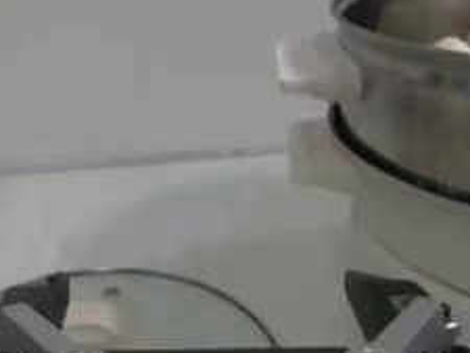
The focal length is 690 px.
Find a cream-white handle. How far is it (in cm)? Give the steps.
Pixel: (318, 69)
Edges: (276, 66), (356, 66)
Apparent size = 356 − 276 = 80 px
True size ≈ 4.6 cm
Depth = focal length × true size ÷ apparent size = 690 × 4.6 ÷ 80 = 39.7 cm
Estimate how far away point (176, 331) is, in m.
0.488
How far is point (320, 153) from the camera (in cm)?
42.5
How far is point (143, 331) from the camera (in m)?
0.493
